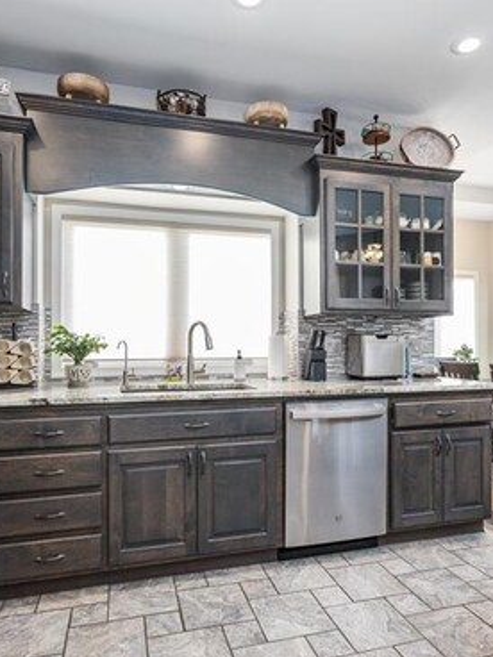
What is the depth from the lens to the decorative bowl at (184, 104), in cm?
285.9
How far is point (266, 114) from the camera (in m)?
2.98
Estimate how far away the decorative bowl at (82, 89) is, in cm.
265.4
